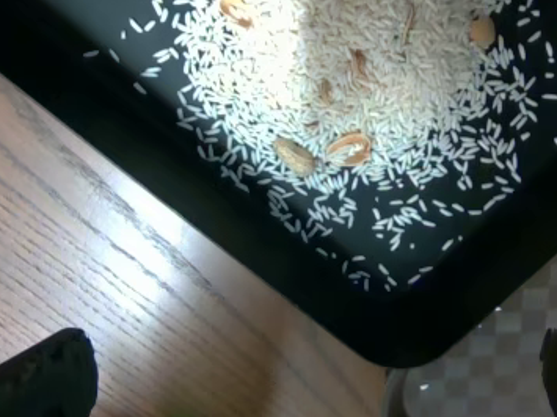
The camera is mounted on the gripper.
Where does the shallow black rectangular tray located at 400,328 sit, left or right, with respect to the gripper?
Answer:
right
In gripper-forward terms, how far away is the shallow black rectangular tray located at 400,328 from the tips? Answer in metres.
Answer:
0.108 m
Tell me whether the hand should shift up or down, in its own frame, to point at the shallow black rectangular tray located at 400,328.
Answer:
down
